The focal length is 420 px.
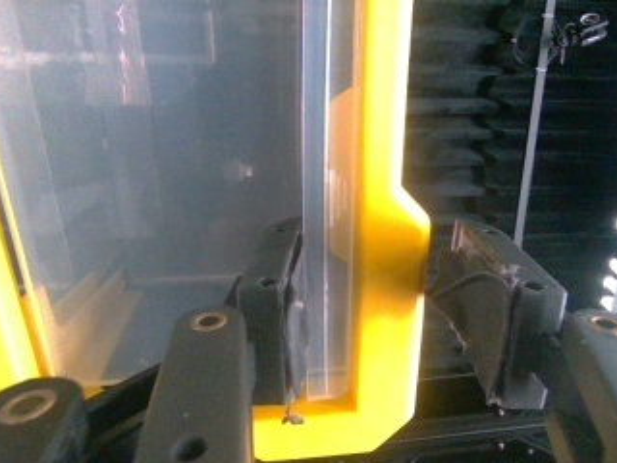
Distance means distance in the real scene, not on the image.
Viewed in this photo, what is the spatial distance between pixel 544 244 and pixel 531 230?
0.435 ft

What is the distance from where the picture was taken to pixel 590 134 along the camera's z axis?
1.992 metres

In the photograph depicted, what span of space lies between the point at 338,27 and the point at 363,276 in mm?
55

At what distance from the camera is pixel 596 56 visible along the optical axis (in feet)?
6.105

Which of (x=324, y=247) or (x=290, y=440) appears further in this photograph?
(x=290, y=440)

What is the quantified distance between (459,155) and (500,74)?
1.305ft

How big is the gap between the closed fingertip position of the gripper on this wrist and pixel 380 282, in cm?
1.4

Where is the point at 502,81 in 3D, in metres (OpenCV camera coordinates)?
(0.888, -0.684, 1.850)

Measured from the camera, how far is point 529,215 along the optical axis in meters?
2.093

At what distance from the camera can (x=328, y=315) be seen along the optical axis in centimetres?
10.6

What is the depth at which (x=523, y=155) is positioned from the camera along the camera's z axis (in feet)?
6.485

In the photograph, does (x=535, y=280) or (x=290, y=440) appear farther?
(x=290, y=440)

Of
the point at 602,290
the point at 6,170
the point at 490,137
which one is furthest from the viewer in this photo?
the point at 602,290

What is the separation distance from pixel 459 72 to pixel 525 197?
720mm

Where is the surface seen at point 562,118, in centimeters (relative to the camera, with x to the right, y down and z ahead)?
(123.8, -55.1, 195.0)

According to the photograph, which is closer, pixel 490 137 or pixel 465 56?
pixel 465 56

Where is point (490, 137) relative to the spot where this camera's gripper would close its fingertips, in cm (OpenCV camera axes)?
(85.0, -45.1, 181.8)

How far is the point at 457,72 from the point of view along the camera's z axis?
5.956 ft

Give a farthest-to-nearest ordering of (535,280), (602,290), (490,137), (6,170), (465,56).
1. (602,290)
2. (490,137)
3. (465,56)
4. (6,170)
5. (535,280)

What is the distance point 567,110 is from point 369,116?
230.5cm

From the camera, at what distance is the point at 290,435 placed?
113 millimetres

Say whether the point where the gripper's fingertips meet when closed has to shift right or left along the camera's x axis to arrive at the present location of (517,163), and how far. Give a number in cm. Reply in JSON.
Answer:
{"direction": "right", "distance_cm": 101.3}

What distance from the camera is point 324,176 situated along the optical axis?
0.098 meters

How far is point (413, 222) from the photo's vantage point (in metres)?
0.095

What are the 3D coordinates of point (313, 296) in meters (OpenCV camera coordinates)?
(0.001, 0.015, 0.095)

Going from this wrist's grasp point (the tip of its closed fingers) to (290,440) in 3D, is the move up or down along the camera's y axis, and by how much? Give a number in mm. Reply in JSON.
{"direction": "down", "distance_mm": 50}

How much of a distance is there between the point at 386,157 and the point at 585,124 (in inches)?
93.46
